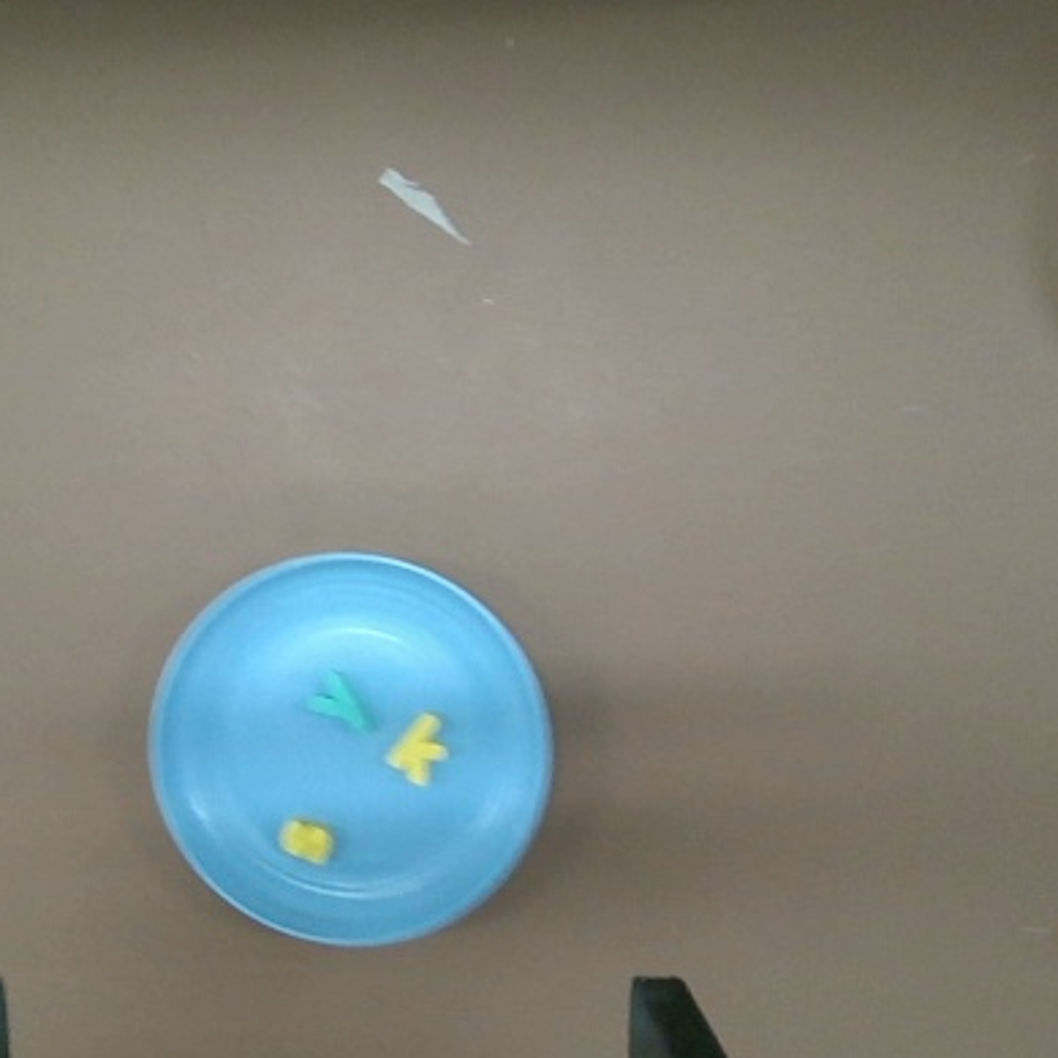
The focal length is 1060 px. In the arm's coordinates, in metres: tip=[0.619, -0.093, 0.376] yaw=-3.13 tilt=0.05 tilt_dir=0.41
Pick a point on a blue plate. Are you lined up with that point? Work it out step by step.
Blue plate: pixel (322, 656)
Spot straight below the gripper: (405, 644)
Offset right in the image: about -0.042 m
Offset up in the image: about -0.006 m
Image right, in the arm's axes = (cos(yaw), sin(yaw)) = (cos(-3.13), sin(-3.13)) = (-1.000, -0.012)
Image up, in the arm's axes = (-sin(yaw), cos(yaw)) = (0.012, -1.000)
Move = offset right * image right + offset up * image up = -0.042 * (-1.000, -0.012) + (-0.006) * (0.012, -1.000) = (0.042, 0.007) m
Goal = tip + move = (0.619, -0.093) + (0.042, 0.007) = (0.661, -0.086) m
Length of the move = sqrt(0.042^2 + 0.007^2) = 0.043 m
Lined up (within 0.02 m)? 0.043 >= 0.02, so no
